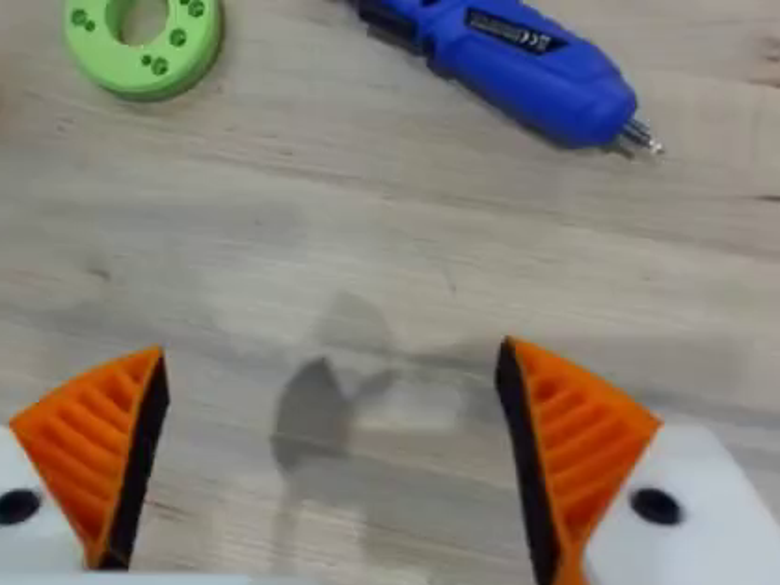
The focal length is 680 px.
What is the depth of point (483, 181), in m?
0.381
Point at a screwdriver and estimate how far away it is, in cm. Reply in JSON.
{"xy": [540, 73], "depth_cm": 34.1}
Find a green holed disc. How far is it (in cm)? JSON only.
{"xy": [151, 71], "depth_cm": 38.6}
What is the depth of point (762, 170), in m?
0.365
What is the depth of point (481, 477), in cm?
37.6
